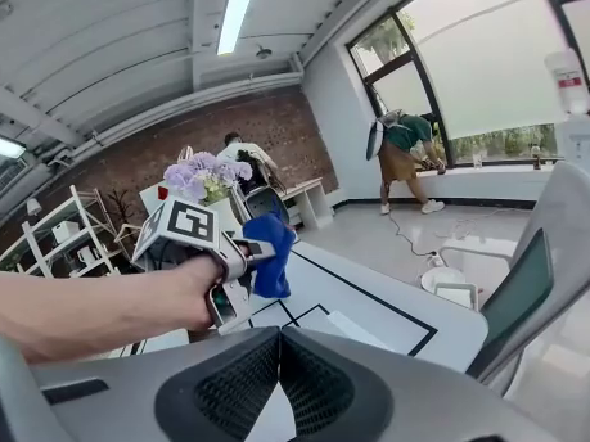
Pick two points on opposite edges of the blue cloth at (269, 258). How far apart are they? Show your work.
True size ≈ 14.9 cm
Edge pixels: (269, 213), (269, 297)
Apparent size = 297 − 213 = 84 px
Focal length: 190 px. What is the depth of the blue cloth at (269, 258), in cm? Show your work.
Distance = focal length × true size ÷ apparent size = 190 × 14.9 ÷ 84 = 33.7 cm
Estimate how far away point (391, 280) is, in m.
0.27
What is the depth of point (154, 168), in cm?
254.4
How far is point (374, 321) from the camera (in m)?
0.22
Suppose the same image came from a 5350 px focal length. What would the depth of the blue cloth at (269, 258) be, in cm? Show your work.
Distance = focal length × true size ÷ apparent size = 5350 × 14.9 ÷ 84 = 949.0 cm
